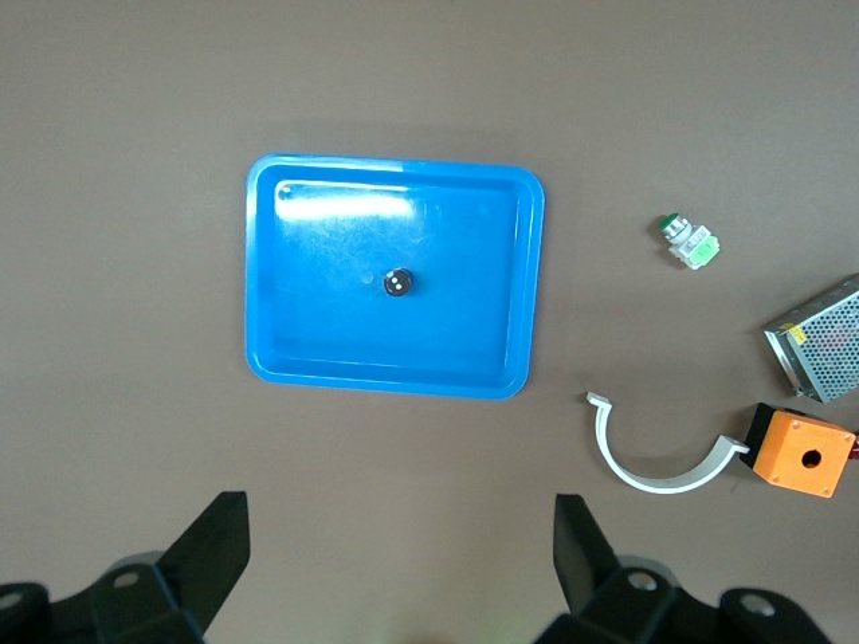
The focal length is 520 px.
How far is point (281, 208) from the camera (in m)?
0.609
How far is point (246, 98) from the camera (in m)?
0.590
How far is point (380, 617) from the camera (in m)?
0.691
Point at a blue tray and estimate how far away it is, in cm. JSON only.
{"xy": [336, 222], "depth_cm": 60.9}
